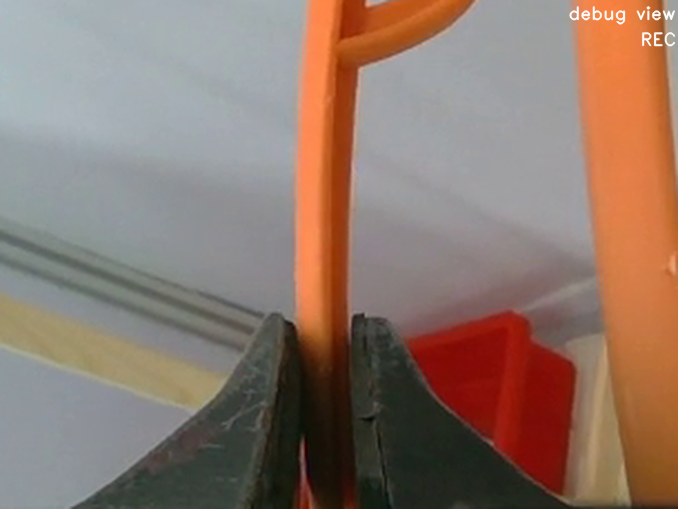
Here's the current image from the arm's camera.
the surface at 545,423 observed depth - 73.2 cm.
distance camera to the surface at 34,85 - 67.2 cm.
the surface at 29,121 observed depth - 71.2 cm.
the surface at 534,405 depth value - 72.8 cm.
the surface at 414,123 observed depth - 63.7 cm.
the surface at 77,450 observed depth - 85.1 cm.
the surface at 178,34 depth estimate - 59.5 cm.
